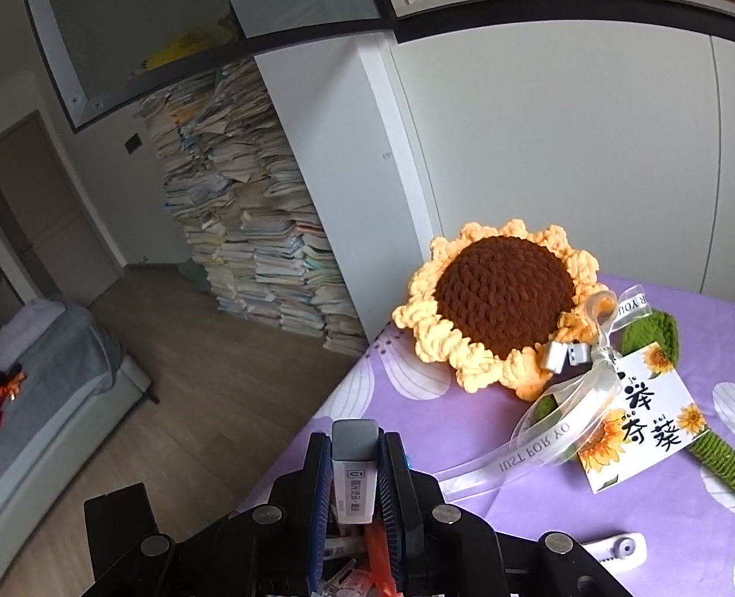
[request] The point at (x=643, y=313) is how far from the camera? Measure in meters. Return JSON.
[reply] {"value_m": 0.259}
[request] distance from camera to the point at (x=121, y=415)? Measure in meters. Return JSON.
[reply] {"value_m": 1.146}
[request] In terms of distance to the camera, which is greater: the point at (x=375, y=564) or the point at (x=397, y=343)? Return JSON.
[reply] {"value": "point at (x=397, y=343)"}
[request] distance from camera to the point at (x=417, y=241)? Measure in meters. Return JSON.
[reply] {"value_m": 0.706}
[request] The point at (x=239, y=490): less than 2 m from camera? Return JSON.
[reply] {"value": true}
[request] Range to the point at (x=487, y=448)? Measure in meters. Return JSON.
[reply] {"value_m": 0.261}
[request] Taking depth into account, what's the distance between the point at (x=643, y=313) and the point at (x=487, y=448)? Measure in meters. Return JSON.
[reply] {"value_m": 0.183}
